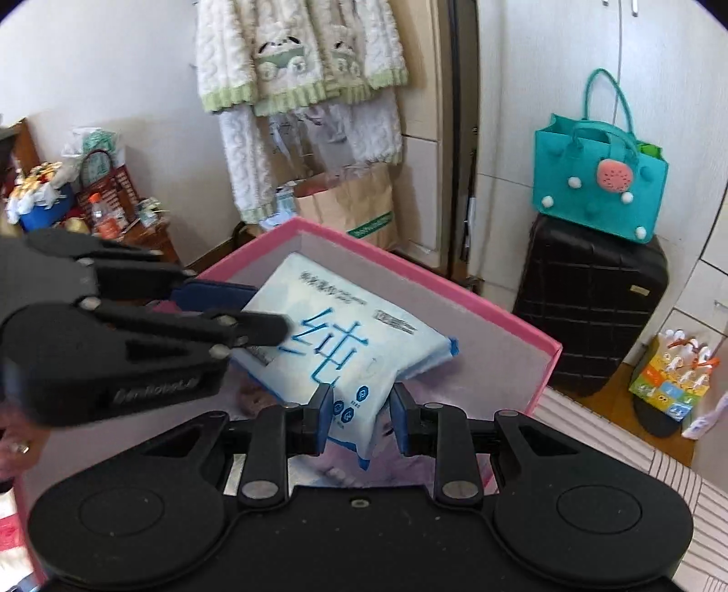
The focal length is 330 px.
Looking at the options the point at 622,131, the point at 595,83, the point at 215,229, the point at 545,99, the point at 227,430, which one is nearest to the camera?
the point at 227,430

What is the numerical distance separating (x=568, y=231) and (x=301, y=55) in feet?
2.421

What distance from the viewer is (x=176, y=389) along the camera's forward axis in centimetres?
10.8

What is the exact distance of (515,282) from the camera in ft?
3.400

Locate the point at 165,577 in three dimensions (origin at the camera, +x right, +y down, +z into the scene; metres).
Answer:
(-0.028, 0.037, 0.032)

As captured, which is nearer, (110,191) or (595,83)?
(595,83)

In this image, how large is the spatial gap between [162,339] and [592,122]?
0.611 meters

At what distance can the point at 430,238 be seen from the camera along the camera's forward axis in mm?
1277

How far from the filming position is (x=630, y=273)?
1.806ft

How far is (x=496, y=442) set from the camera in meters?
0.083

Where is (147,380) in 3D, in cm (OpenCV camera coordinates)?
(-6.9, 2.1, 9.4)

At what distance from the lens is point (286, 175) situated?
4.315ft

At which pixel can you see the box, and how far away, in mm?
(432, 287), 194 mm

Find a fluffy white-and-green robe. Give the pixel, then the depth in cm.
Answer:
(296, 59), 63.1 cm

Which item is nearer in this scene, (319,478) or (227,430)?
(227,430)

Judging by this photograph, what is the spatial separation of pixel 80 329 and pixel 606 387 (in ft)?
4.074

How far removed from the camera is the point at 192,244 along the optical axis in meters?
1.362

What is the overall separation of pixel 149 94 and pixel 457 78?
1.085m

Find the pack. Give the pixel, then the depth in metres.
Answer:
[346, 337], 0.167 metres

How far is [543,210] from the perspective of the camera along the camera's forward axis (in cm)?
65.3
